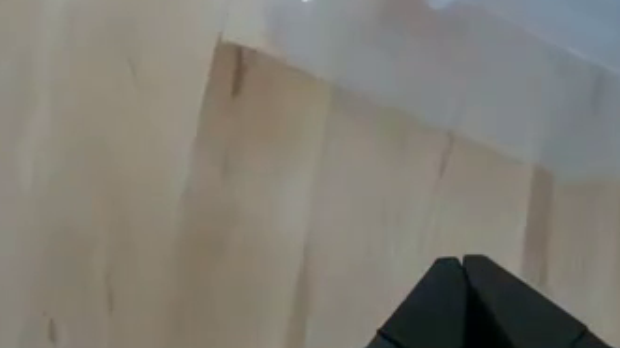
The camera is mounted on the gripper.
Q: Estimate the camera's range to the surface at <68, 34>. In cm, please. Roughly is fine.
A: 21 cm
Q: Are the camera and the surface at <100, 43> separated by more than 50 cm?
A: no
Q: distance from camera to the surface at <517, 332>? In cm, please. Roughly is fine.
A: 7 cm
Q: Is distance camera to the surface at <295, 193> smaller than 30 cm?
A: yes
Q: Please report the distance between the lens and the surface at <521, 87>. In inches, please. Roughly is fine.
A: 9 in
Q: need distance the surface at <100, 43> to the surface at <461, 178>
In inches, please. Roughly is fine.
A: 5 in
